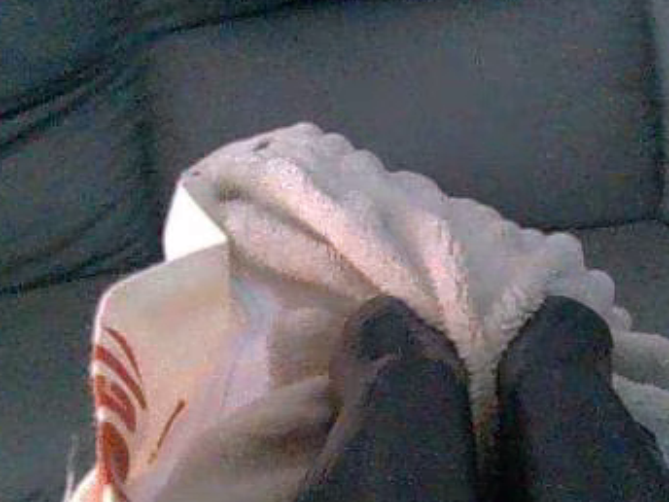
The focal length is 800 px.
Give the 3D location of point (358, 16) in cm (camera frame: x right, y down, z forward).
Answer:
(2.7, -24.2, 84.1)

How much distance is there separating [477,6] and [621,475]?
0.833 m

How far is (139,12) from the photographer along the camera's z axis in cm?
85.0

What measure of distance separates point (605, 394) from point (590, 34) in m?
0.839

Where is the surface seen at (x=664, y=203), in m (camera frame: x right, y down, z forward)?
(0.366, -0.053, 0.856)

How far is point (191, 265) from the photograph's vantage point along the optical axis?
0.127 metres

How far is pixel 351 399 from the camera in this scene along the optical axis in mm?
78

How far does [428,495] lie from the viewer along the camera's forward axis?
0.062 m

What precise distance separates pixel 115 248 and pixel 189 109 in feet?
0.530

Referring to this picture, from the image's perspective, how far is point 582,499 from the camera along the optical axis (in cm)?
6.1

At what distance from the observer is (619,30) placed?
0.841 m

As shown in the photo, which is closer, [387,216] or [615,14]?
[387,216]

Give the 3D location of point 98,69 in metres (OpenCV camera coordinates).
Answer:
(-0.236, -0.183, 0.846)

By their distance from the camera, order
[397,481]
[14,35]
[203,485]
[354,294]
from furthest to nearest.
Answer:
1. [14,35]
2. [354,294]
3. [203,485]
4. [397,481]

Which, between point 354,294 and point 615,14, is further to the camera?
point 615,14

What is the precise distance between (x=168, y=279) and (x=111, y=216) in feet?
2.447

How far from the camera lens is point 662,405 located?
4.01 inches

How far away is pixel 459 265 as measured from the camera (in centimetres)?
10.2

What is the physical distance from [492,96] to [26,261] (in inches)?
19.68

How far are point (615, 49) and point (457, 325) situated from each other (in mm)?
832

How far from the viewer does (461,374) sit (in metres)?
0.082

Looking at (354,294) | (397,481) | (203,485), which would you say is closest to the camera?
(397,481)

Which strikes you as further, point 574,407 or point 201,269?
point 201,269
